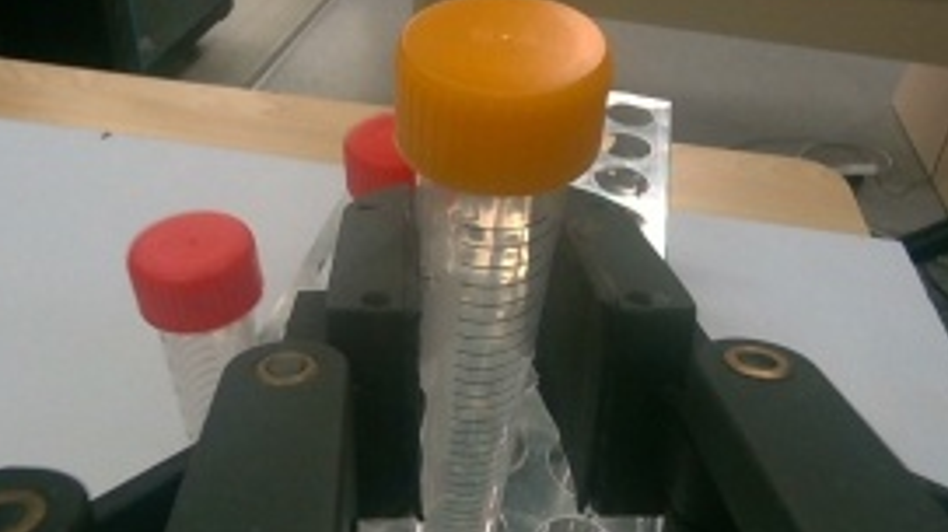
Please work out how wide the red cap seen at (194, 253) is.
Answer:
Approx. 0.8 inches
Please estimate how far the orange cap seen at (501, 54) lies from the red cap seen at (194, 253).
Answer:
Approx. 2.9 inches
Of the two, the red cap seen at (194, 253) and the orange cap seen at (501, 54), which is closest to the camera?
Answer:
The orange cap
